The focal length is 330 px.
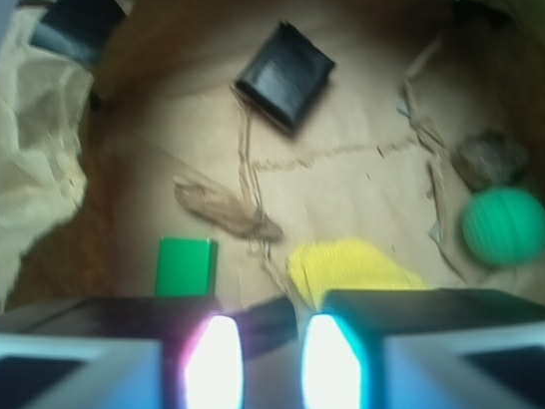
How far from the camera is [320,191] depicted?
7.57 inches

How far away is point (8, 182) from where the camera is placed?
105 mm

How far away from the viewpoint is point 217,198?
0.626ft

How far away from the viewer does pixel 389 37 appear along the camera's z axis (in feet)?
0.648

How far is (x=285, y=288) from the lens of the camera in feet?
0.612

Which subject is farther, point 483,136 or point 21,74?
point 483,136

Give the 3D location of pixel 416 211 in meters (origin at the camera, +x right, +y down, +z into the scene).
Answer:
(0.082, 0.004, 0.188)

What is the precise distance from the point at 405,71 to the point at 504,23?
0.192 feet

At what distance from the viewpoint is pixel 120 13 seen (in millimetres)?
117

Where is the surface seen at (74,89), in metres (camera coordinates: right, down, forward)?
(-0.073, -0.043, 0.116)

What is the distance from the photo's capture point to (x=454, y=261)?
0.602 feet

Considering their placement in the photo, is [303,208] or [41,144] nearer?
[41,144]

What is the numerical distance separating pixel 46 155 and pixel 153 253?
3.64 inches

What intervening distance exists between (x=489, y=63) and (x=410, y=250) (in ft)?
0.389

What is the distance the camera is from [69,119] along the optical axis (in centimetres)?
11.6

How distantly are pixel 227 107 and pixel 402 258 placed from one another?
0.136 metres

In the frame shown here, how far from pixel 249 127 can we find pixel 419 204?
0.357ft

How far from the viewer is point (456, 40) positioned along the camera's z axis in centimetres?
19.0

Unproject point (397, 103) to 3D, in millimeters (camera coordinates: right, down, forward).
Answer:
(75, -60, 196)

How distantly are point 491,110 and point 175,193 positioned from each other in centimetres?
19.0

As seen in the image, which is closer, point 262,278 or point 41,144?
point 41,144
